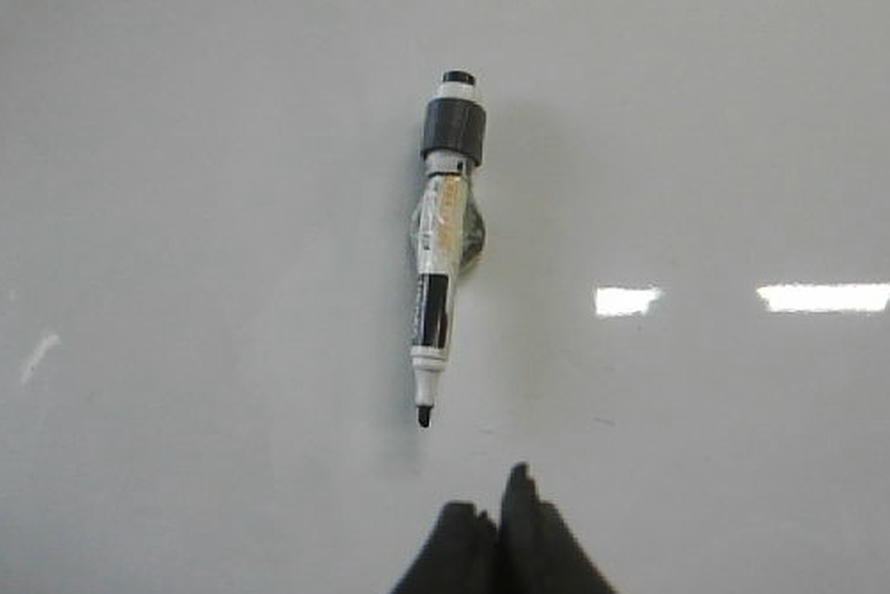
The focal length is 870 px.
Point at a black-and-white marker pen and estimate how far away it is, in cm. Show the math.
Position in the image: (437, 247)
Edge pixels: (445, 363), (453, 72)
Size in the image = √((453 - 445)² + (363 - 72)²) = 291 px
Real size ≈ 11.3 cm
Depth = focal length × real size / size in the image = 870 × 11.3 / 291 = 33.8 cm
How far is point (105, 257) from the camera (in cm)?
36.2
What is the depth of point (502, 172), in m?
0.36
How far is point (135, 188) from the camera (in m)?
0.36
